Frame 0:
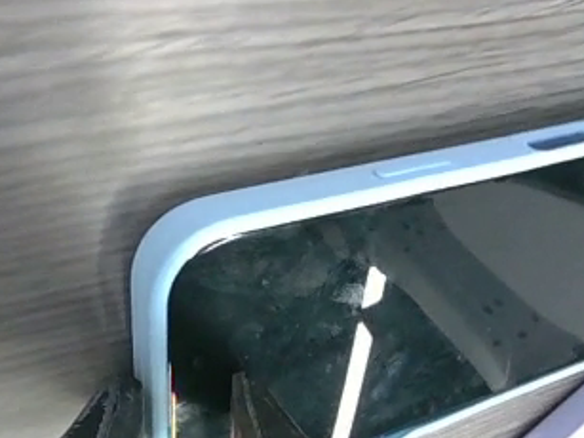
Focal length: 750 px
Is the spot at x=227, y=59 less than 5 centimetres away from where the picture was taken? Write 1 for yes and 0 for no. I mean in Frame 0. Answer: 0
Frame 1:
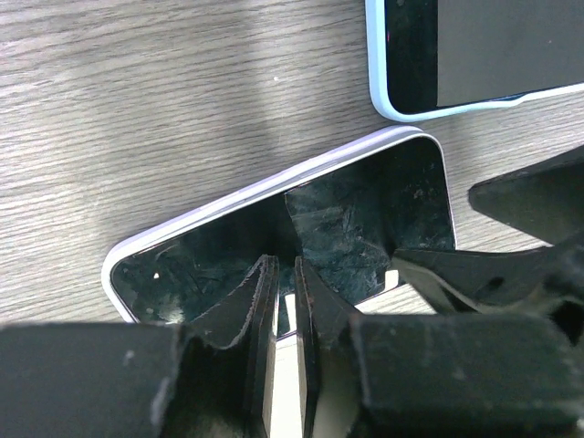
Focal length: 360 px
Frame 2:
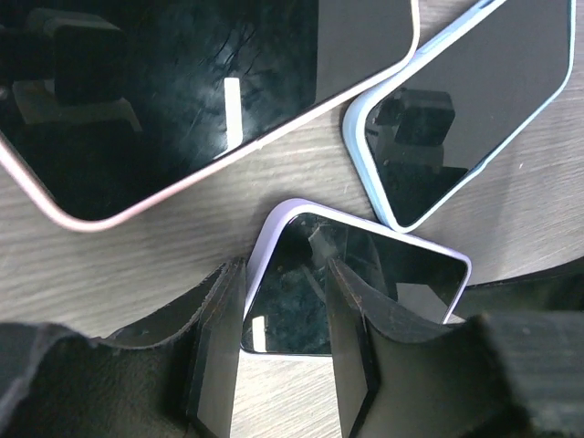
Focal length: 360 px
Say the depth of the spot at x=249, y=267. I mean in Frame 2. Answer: 15.2 centimetres
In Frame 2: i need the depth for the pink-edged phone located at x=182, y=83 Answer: 10.8 centimetres
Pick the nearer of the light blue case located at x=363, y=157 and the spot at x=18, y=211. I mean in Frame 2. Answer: The spot at x=18, y=211
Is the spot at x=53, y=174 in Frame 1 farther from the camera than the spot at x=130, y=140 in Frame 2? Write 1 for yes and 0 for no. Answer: 1
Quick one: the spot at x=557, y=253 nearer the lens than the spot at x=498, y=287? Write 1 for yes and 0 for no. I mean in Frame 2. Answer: 0
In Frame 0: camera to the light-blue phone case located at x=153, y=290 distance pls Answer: 12.5 centimetres
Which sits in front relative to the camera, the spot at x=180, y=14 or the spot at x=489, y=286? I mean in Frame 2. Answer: The spot at x=180, y=14
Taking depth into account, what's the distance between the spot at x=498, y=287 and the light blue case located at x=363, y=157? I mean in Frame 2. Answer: 13.5 centimetres
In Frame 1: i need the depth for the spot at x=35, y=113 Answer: 12.5 centimetres
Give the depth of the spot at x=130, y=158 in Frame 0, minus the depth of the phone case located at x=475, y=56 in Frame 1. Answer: -2.1 centimetres
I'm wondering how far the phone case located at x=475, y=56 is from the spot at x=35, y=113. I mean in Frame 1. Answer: 17.1 centimetres
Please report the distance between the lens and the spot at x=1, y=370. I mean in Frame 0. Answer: 12.8 centimetres
